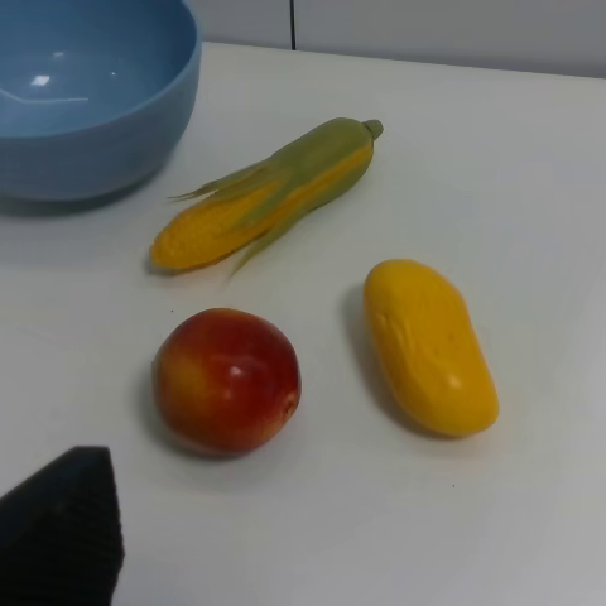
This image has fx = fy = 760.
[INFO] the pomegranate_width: 0.075 metres.
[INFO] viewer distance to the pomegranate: 0.382 metres.
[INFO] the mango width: 0.059 metres.
